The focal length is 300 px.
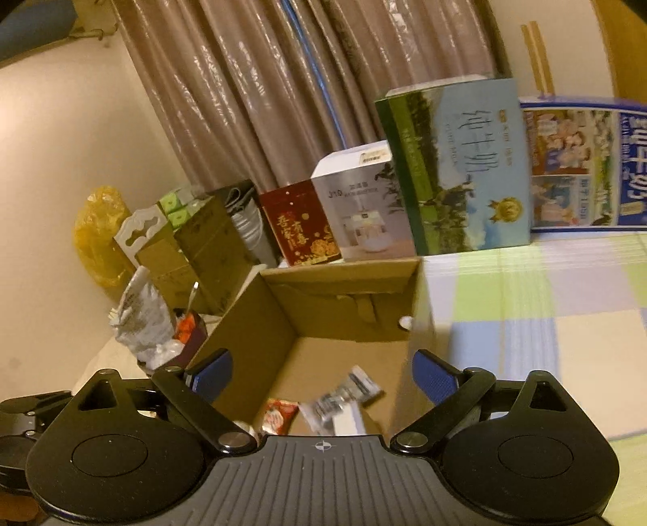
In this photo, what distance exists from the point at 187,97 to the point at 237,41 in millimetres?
470

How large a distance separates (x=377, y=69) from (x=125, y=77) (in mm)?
1565

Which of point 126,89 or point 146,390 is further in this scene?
point 126,89

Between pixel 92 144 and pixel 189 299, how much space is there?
1135 millimetres

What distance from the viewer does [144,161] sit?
4.976 feet

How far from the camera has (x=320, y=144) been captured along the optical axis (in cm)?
136.9

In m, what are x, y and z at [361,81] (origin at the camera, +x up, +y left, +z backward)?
(0.865, -0.168, -1.112)

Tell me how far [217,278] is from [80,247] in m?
0.767

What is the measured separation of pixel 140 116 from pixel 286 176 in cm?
108.3

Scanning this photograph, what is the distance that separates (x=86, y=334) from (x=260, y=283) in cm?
144.4

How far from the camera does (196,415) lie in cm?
6.5

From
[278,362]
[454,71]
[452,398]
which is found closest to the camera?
[452,398]

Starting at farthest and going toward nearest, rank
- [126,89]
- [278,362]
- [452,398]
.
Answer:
1. [126,89]
2. [278,362]
3. [452,398]

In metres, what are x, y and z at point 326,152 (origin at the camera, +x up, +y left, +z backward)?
(0.624, -0.017, -1.396)

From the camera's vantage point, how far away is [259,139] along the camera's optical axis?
141.5 cm

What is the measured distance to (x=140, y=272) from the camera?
3.100 ft

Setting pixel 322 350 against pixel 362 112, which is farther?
pixel 362 112

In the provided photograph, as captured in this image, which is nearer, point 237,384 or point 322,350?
point 237,384

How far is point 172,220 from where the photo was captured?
1302 millimetres

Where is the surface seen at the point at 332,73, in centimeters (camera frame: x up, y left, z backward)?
(88.8, -4.0, -108.7)

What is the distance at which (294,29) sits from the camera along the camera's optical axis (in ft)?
3.215

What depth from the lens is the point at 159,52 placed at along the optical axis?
1.178 meters

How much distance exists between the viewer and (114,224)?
1.160 meters
